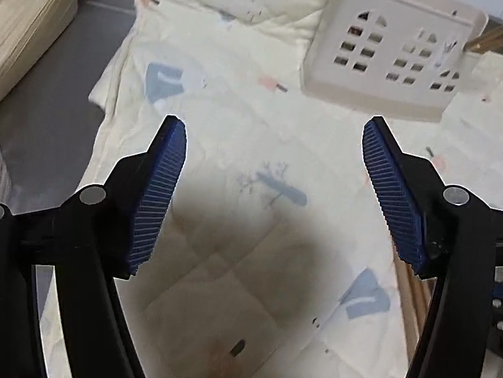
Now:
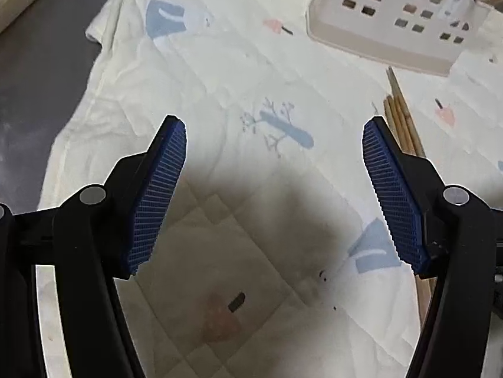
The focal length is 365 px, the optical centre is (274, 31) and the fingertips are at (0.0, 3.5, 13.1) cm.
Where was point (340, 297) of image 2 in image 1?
[331, 341]
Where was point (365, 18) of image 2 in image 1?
[357, 73]
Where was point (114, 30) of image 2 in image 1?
[115, 96]
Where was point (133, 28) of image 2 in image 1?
[134, 92]
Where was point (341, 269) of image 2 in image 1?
[333, 316]
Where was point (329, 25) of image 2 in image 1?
[322, 81]
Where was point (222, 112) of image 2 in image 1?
[221, 173]
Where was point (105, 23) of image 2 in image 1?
[107, 89]
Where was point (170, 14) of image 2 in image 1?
[169, 77]
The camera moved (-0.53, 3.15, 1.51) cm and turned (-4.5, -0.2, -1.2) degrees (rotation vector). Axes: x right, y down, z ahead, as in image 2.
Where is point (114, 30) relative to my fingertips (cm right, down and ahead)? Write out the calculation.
Match in image 1: (115, 96)
Lens distortion: too large to triangulate
Estimated depth ≈ 28.4 cm
Right of the camera ≈ -13.4 cm
Down from the camera ≈ -0.1 cm
From the fingertips = (right, down, depth) − fingertips = (-13.4, -0.1, 28.4) − (0.0, 3.5, 13.1) = (-13.4, -3.6, 15.3) cm
Would the fingertips close on that exact spot? no
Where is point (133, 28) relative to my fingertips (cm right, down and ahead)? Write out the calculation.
Match in image 1: (134, 92)
Lens distortion: too large to triangulate
Estimated depth ≈ 30.1 cm
Right of the camera ≈ -12.3 cm
Down from the camera ≈ -0.3 cm
From the fingertips = (right, down, depth) − fingertips = (-12.3, -0.3, 30.1) − (0.0, 3.5, 13.1) = (-12.3, -3.8, 17.0) cm
Would the fingertips close on that exact spot? no
